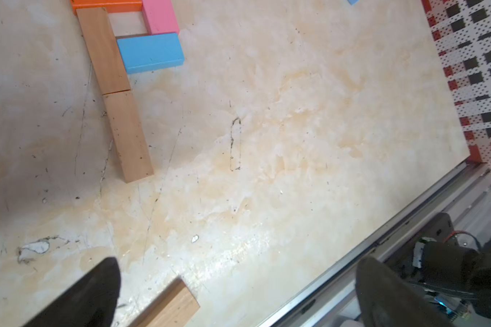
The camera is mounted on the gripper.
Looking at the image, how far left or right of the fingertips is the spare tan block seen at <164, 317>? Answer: left 6.2 centimeters
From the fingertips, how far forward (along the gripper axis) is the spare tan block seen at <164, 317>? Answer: roughly 5.7 centimeters
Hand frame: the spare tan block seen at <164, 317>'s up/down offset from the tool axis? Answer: down 13.8 centimeters
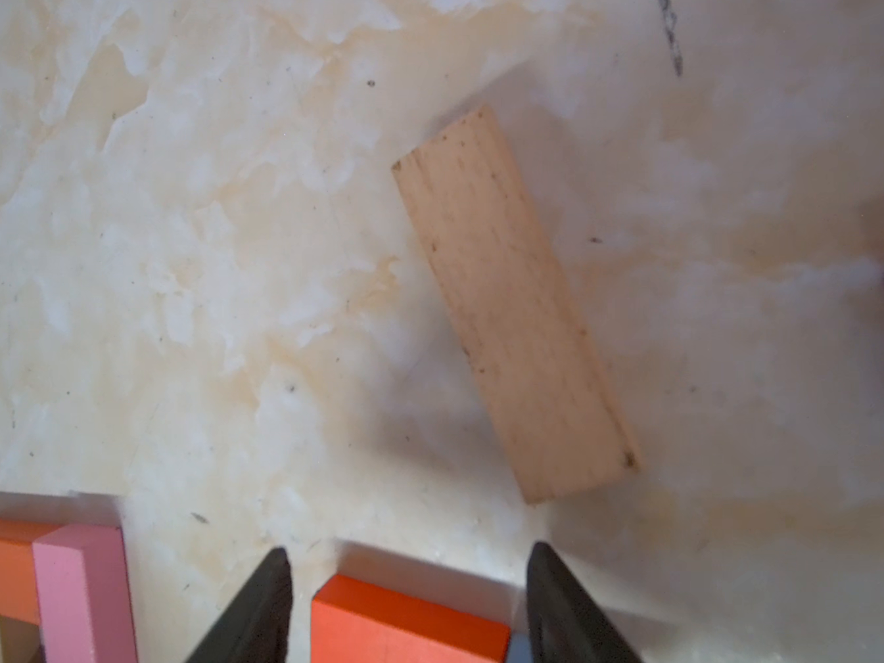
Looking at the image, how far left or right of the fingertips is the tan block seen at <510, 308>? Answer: right 2.2 centimeters
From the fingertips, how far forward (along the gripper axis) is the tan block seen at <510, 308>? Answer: roughly 2.1 centimeters
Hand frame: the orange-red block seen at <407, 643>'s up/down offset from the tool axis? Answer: down 2.2 centimeters
